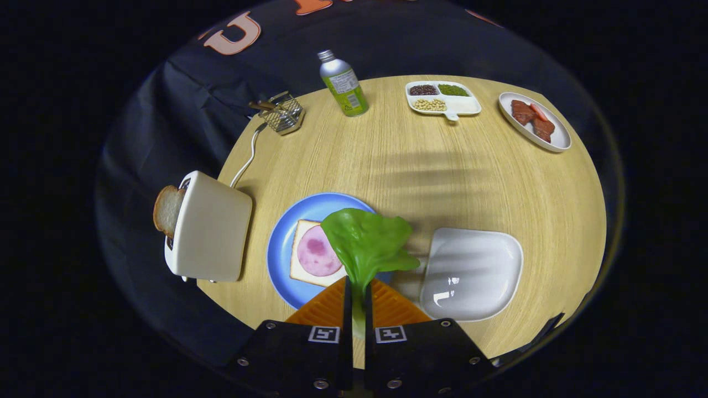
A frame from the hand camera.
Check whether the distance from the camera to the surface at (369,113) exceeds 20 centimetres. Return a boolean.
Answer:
True
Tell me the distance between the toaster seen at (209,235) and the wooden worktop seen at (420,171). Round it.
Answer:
39 centimetres.
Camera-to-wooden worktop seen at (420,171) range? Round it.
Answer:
27 centimetres.
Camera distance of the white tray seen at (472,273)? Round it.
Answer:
19 centimetres.
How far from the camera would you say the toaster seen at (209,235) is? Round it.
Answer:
24 centimetres.
